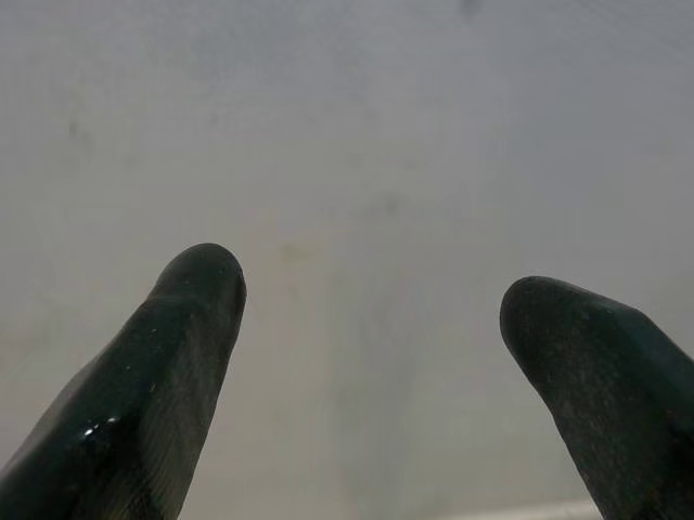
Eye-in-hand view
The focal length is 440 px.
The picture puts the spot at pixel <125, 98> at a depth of 22 centimeters.
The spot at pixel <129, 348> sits 6 centimeters from the camera.
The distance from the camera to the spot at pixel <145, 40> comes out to 21 centimeters.
